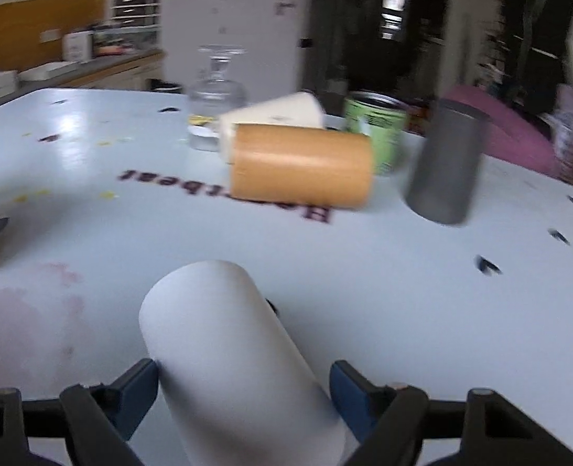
[request] distance camera the glossy white desk at 396,264
In millimeters, please.
[reply] 293 millimetres or so.
